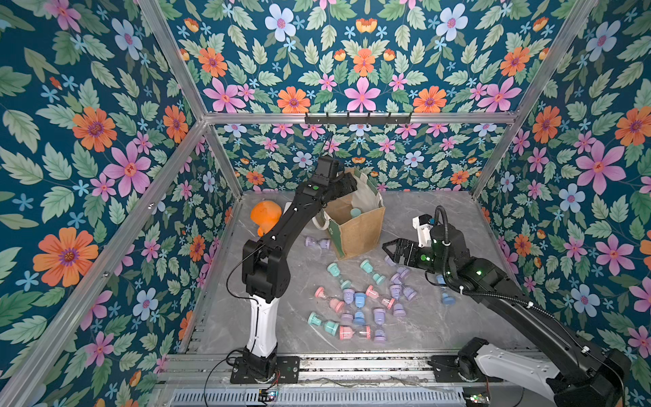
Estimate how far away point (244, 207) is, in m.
1.18
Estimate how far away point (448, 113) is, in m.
0.96
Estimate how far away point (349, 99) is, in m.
0.91
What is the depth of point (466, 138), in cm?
104.5
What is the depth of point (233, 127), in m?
0.99
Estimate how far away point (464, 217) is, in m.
1.15
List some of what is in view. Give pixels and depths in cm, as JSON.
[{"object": "purple hourglass", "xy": [348, 294], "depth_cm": 87.0}, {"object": "teal hourglass near bag", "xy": [345, 284], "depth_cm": 89.1}, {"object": "blue hourglass", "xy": [359, 297], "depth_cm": 87.7}, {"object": "black hook rail", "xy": [369, 120], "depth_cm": 93.4}, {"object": "teal hourglass", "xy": [365, 264], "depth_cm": 95.2}, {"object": "purple hourglass right pair", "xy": [410, 294], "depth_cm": 87.2}]
